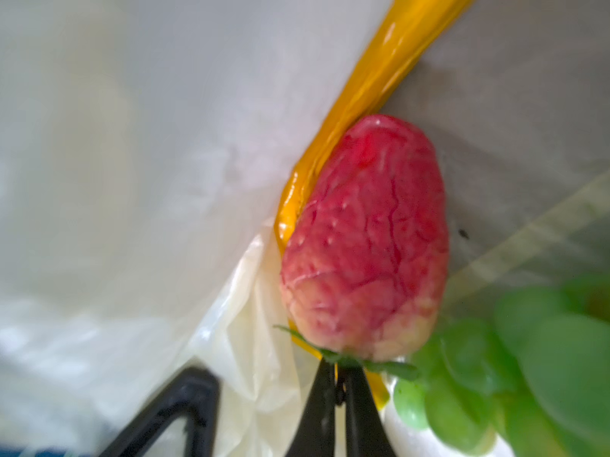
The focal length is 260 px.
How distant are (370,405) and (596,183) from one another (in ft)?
0.27

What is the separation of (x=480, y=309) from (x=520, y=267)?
19 mm

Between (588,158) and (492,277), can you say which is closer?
(588,158)

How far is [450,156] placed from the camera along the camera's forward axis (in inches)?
3.18

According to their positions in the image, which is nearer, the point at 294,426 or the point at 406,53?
the point at 406,53

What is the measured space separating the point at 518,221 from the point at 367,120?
0.06 metres

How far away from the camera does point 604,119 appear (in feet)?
0.18

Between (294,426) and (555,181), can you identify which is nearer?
(555,181)

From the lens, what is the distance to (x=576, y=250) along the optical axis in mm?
64

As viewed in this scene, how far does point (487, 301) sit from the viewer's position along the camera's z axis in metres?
0.08

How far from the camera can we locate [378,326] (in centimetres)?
7.6

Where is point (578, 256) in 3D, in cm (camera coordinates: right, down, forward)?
(7.7, 0.7, 6.4)

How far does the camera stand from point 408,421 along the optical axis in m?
0.10

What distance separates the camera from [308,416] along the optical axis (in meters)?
0.07

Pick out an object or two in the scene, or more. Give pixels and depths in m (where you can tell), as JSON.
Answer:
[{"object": "yellow banana", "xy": [376, 78], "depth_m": 0.076}, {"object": "red strawberry", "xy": [367, 245]}]

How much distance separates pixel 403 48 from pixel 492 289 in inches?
3.05

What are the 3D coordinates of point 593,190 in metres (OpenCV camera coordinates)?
(0.077, -0.009, 0.060)

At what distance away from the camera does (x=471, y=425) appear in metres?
0.07
